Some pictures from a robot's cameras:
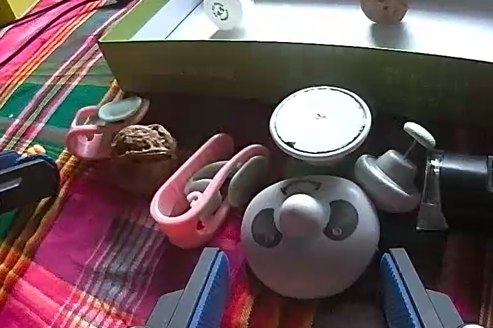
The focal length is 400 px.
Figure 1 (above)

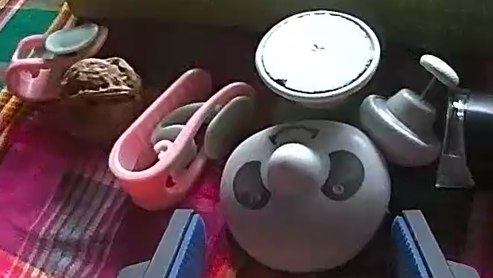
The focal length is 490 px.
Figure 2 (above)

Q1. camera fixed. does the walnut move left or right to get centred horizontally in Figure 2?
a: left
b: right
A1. b

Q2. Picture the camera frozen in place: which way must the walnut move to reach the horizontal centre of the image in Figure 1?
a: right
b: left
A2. a

